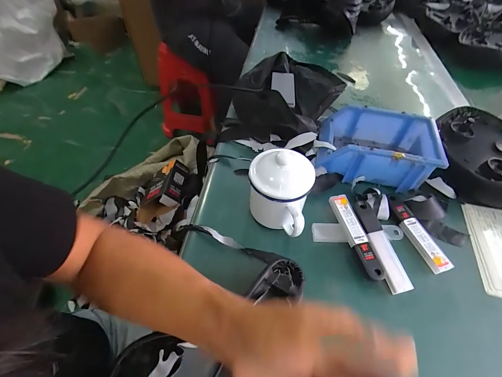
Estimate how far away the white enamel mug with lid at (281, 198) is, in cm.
35.6
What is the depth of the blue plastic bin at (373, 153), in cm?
44.9
